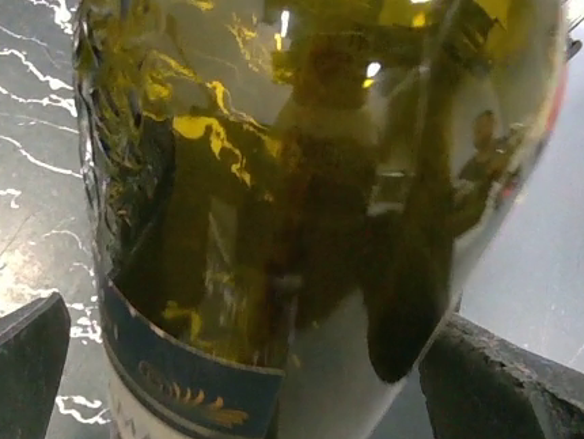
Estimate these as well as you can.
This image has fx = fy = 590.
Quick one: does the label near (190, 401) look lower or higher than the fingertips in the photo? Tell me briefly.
The label near (190, 401) is lower in the photo.
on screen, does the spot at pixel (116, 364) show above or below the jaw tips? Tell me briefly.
The spot at pixel (116, 364) appears below the jaw tips in the photo.
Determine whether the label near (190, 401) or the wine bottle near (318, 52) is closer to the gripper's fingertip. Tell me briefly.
The label, it's closer.
